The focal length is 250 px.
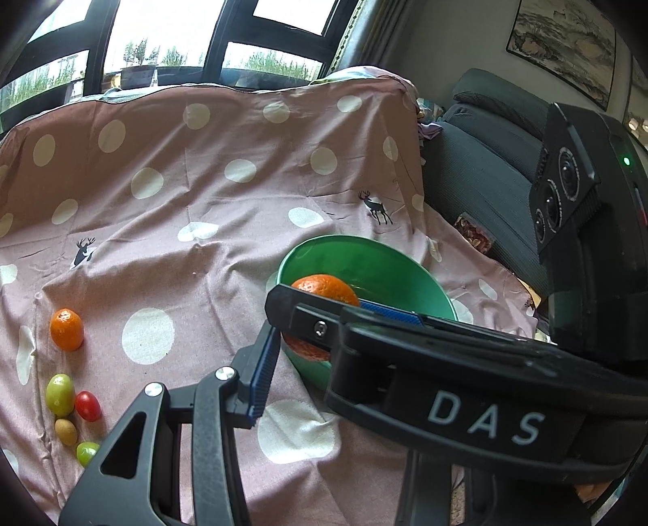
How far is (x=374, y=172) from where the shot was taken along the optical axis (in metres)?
0.58

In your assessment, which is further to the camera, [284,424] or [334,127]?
[334,127]

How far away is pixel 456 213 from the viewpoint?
64.2cm

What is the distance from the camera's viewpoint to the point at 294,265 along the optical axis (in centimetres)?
27.4

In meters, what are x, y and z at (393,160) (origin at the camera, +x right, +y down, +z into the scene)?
(0.180, -0.276, 0.596)

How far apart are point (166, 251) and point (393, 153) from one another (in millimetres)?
579

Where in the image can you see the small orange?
(67, 329)

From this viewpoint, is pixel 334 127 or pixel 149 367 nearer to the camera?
pixel 149 367

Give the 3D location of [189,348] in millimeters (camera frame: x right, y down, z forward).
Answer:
(-143, 88, 225)

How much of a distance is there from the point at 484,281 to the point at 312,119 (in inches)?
24.29

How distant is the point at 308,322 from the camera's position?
0.08 metres

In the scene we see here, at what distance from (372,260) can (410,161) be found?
0.46m

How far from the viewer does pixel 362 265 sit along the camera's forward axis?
0.34 metres

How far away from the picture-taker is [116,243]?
256mm

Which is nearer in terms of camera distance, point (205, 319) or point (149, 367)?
point (149, 367)

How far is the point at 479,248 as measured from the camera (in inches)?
22.94

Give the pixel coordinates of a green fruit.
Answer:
[60,395]

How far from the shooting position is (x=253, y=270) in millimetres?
301

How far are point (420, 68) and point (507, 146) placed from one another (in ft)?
2.24
